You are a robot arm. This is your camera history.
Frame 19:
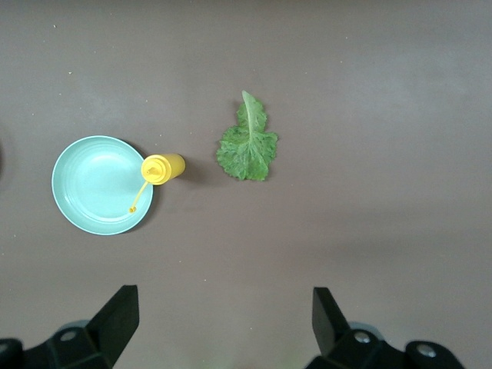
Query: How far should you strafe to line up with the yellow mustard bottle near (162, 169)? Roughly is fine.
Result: left: 5 inches
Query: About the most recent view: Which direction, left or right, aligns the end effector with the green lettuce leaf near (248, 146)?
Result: right
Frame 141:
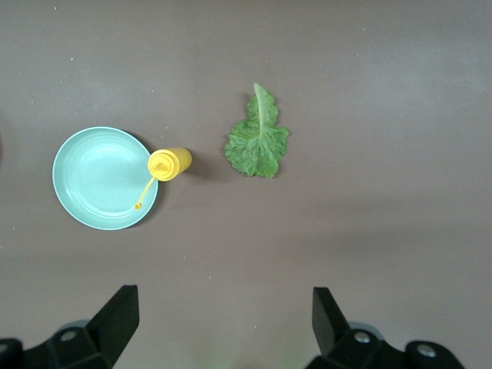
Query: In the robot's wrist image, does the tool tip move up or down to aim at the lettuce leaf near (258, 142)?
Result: up
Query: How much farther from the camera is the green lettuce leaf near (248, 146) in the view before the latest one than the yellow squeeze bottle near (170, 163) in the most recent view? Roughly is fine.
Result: 6 inches
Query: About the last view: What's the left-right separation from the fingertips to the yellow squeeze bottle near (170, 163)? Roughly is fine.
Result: left: 4 inches
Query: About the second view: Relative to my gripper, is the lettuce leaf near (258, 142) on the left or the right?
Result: right
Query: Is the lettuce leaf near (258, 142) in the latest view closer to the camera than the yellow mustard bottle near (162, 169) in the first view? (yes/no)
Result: no
